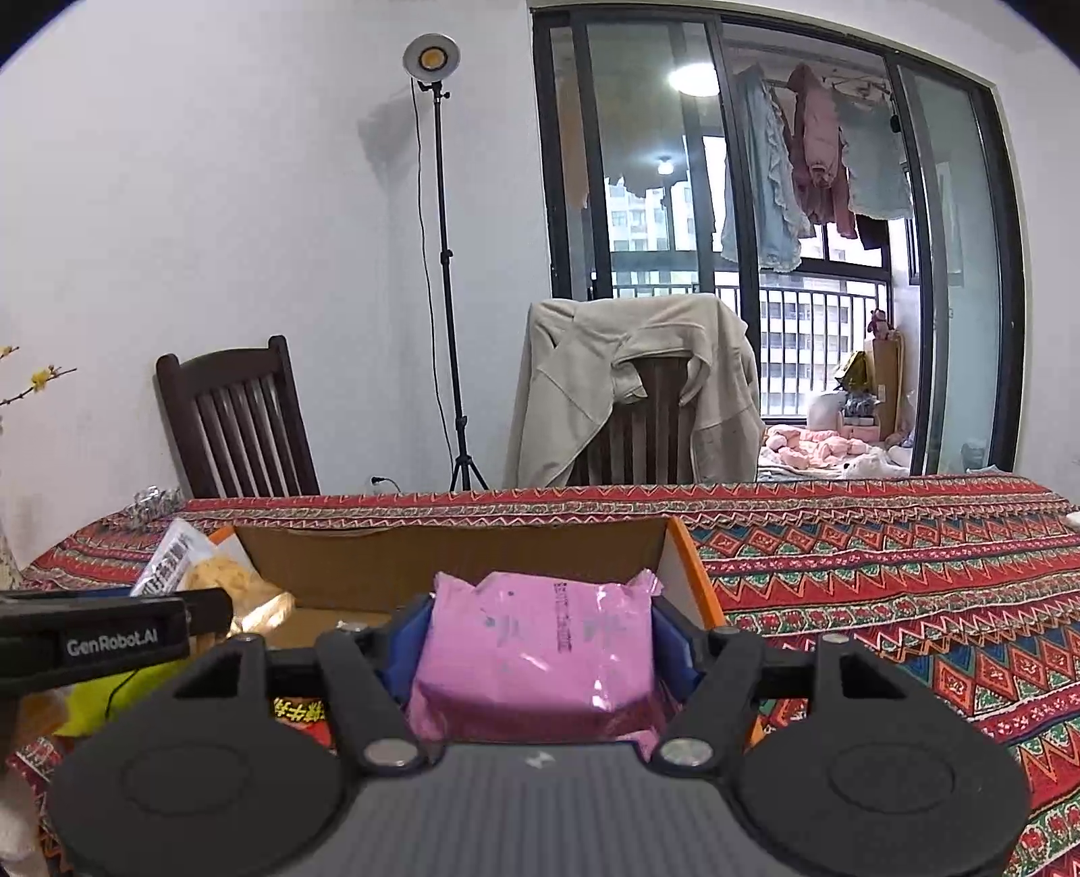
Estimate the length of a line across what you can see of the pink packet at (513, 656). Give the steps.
Physical span: about 5.2 cm
Opposite edges: (420, 658), (653, 655)
Apparent span = sqrt((653 - 420)^2 + (658 - 655)^2) = 233 px
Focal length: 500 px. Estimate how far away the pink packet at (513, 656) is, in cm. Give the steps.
Depth = focal length * physical span / apparent span = 500 * 5.2 / 233 = 11.2 cm
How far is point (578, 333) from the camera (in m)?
1.035
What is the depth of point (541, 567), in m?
0.316
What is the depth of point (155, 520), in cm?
55.6
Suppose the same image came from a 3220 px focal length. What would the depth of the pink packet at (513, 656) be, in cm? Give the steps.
Depth = focal length * physical span / apparent span = 3220 * 5.2 / 233 = 71.9 cm
